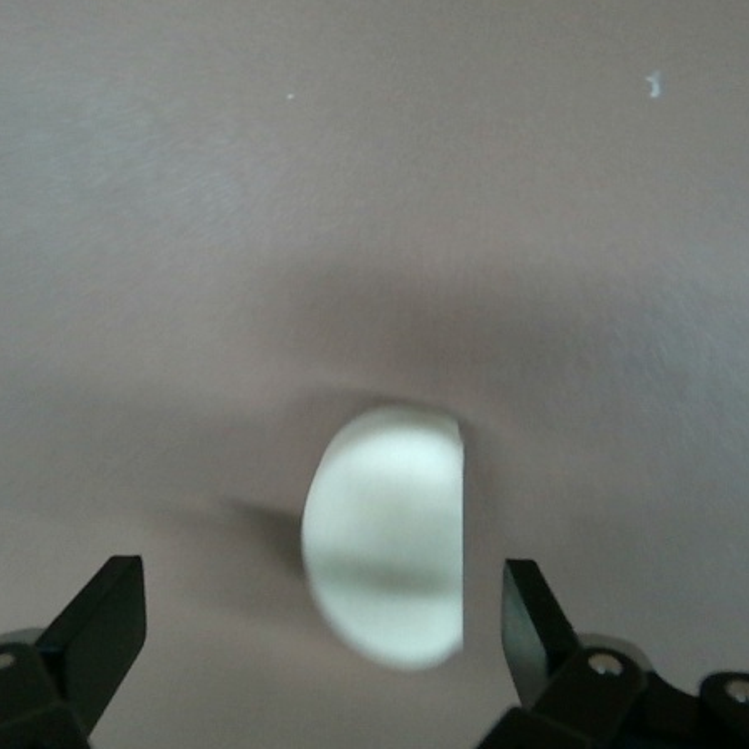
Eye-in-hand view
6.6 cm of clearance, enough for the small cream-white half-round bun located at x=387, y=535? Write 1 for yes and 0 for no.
1

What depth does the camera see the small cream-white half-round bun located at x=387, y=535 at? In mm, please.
169 mm

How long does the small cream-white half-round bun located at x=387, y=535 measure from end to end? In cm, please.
7.1 cm

